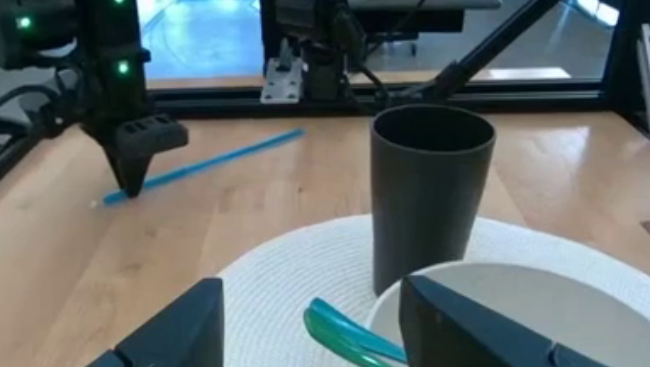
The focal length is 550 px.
Prompt: Depth estimate for the spot at (189, 332), please. (in cm)
Response: ~7.8 cm.

Prompt: Please tell me the depth of the spot at (437, 136) as seen from the camera. (in cm)
Response: ~38.8 cm.

Prompt: Estimate, in the real 3D scene, the distance from the spot at (189, 332) to the spot at (455, 287). (in cm)
Response: ~28.3 cm.

Prompt: Measure how far the spot at (564, 361) and the spot at (29, 214) are from each other. (in cm)
Response: ~54.0 cm.

Prompt: Figure out whether the spot at (141, 84) or the spot at (455, 287) is nearer the camera.
Response: The spot at (455, 287).

Prompt: Camera distance of the spot at (564, 361)? (in cm)
Response: ~7.3 cm.

Prompt: Given 100 cm, is the spot at (29, 214) nearer the camera than that? Answer yes or no.
Response: Yes.

